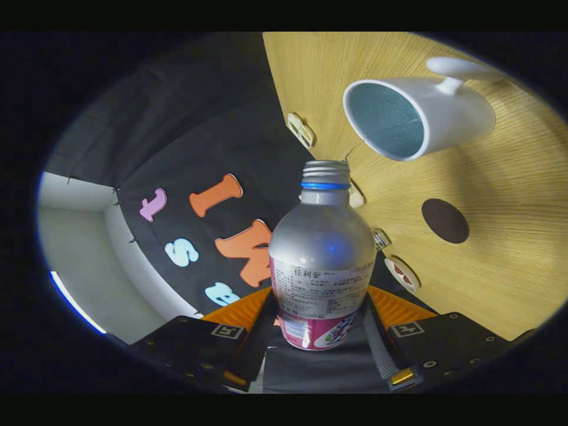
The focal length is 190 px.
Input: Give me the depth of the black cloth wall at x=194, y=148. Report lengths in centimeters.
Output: 79.6cm
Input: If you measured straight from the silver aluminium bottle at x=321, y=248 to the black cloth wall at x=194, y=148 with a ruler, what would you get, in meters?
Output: 0.909m
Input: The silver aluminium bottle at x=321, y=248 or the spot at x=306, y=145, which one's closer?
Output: the silver aluminium bottle at x=321, y=248
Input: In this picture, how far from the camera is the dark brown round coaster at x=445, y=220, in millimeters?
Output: 245mm
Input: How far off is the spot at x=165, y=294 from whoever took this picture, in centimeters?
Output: 123.3cm
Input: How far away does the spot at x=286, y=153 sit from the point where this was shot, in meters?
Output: 0.802m
